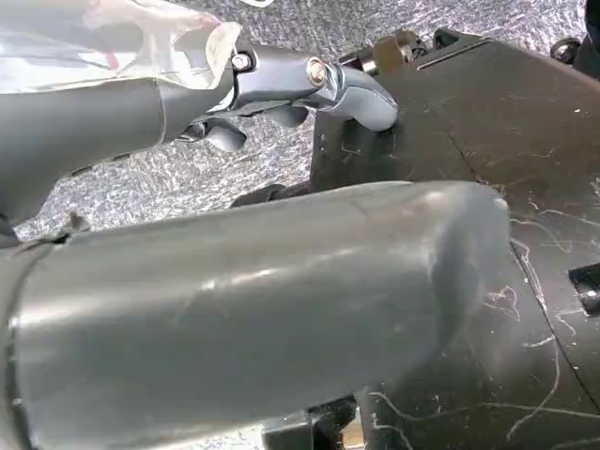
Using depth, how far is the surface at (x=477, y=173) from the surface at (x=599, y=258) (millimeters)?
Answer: 36 millimeters
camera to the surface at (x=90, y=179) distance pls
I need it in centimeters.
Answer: 78.9 centimeters
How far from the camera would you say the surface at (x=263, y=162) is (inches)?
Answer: 28.5 inches
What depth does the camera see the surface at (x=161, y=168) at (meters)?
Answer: 0.761 meters
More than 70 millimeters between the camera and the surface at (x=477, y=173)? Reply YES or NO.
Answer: YES
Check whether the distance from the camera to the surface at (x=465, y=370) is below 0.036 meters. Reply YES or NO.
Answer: NO
